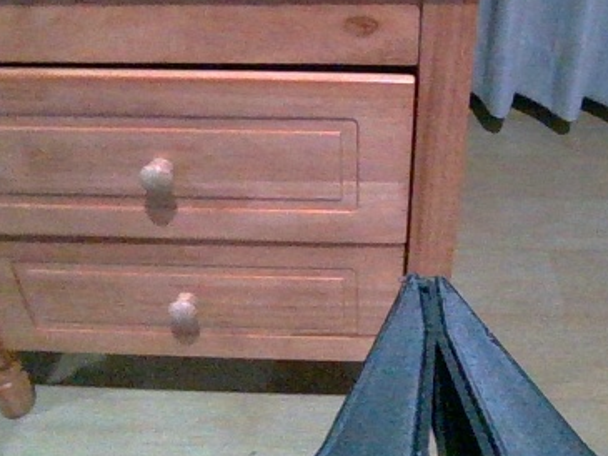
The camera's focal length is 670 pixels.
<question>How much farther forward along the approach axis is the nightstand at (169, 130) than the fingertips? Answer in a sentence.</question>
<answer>Depth-wise, along the approach, the nightstand at (169, 130) lies in front of the fingers by 14.2 inches.</answer>
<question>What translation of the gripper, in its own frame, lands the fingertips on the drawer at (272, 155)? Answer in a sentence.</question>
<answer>Using the gripper's own axes, the move from the fingertips to the drawer at (272, 155) is 3.2 inches left, 7.3 inches down and 14.1 inches forward.</answer>
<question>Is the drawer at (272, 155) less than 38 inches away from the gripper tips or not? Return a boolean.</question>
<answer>true</answer>
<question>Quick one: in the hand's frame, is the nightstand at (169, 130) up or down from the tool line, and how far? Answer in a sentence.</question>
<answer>The up/down move of the end effector in its own frame that lines it up with the nightstand at (169, 130) is 6.5 inches down.</answer>
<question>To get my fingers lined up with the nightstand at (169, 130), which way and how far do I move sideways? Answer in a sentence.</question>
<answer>Centering the tool tip on the nightstand at (169, 130) calls for a sideways translation of 6.2 inches left.</answer>
